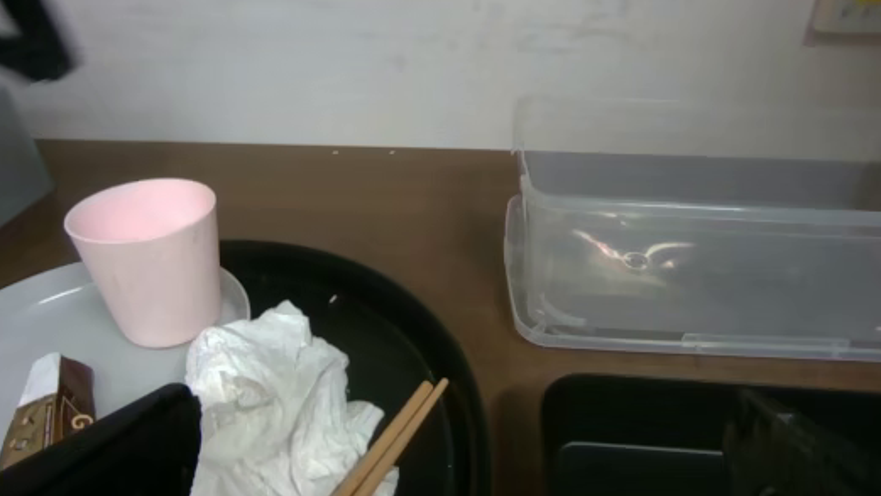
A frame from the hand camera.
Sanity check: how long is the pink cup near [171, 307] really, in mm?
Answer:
100 mm
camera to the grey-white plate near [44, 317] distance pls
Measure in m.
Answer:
0.352 m
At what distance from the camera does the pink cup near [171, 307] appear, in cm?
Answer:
31.5 cm
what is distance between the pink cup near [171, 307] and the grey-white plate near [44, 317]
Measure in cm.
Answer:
11.0 cm
